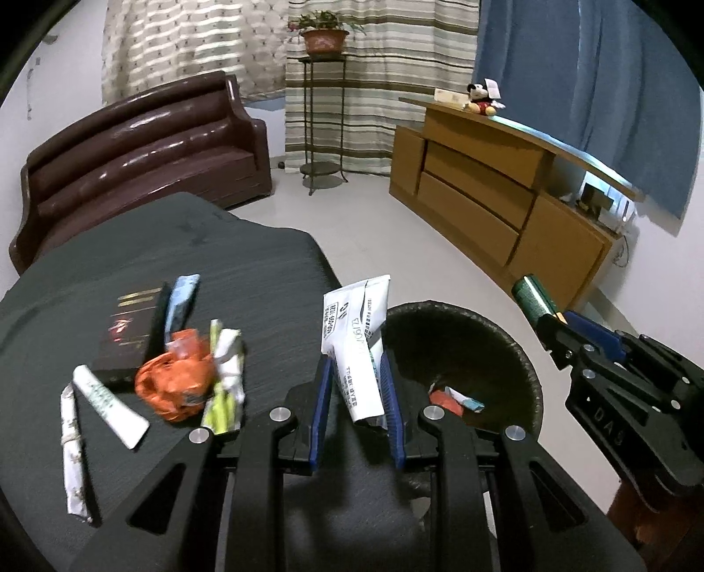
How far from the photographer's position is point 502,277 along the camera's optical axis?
3.429ft

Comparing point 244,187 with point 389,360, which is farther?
point 244,187

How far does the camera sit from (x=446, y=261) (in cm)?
120.5

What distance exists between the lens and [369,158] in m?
1.829

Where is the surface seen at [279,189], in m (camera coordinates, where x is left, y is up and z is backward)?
(0.542, 0.738, -1.731)

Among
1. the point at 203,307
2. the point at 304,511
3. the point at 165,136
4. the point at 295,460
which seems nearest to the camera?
the point at 295,460

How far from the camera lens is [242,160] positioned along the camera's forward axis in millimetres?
1369

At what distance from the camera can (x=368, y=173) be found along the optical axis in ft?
6.293

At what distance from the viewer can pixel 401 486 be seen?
0.113 meters

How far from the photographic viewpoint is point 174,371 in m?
0.113

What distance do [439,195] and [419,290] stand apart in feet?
1.764

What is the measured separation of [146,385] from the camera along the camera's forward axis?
108 mm

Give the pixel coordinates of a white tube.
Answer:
(359, 347)

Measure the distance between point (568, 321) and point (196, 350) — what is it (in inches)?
8.67

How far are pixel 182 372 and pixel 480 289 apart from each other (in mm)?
1144

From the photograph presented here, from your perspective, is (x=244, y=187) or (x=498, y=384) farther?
(x=244, y=187)

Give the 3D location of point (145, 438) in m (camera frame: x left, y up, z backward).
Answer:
(0.130, -0.088, -0.110)

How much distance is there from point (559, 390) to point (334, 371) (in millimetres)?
979
